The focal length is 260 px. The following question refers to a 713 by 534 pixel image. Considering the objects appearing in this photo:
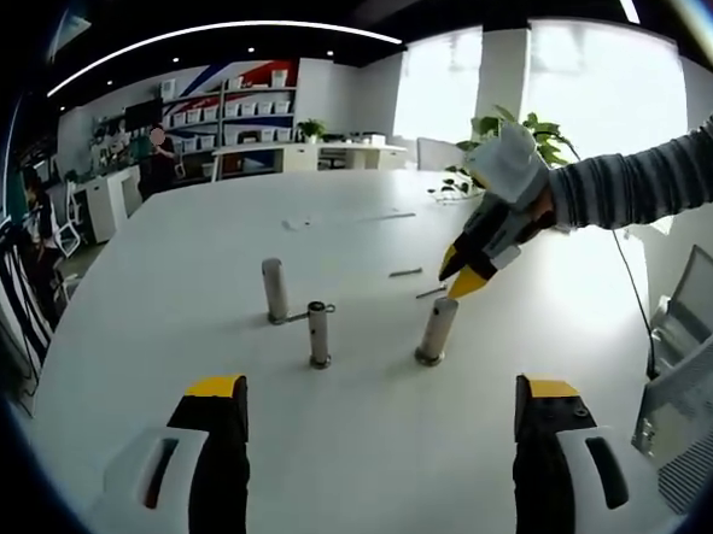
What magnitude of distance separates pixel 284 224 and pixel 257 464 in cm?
42.4

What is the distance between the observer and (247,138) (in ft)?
13.825

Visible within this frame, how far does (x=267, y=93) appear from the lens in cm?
399.4

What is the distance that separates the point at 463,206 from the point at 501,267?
534 millimetres

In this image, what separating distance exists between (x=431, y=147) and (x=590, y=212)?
5.336ft

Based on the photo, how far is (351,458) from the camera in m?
0.138

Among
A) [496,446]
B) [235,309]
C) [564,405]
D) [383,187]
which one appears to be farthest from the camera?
[383,187]

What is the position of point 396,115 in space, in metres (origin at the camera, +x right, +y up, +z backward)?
(0.647, 2.635, -3.837)

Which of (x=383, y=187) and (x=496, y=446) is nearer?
(x=496, y=446)

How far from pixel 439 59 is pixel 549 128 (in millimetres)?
3450

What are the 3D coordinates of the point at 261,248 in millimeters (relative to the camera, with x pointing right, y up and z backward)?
(-153, 29, -391)

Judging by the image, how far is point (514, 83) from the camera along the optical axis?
1.774 meters

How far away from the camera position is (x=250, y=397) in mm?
173

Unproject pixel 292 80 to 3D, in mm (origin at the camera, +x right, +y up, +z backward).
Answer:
(-1396, 3831, -4127)

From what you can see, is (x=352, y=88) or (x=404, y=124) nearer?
(x=404, y=124)

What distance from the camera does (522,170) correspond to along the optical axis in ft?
0.620

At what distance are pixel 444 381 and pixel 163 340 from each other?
28.1cm

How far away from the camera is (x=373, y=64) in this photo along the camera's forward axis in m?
4.066

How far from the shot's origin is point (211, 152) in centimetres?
399.3

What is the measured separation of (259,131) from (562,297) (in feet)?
17.351

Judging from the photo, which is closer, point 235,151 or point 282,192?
point 282,192

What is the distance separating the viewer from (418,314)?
278 millimetres

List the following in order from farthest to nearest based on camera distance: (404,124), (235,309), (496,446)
(404,124) > (235,309) > (496,446)
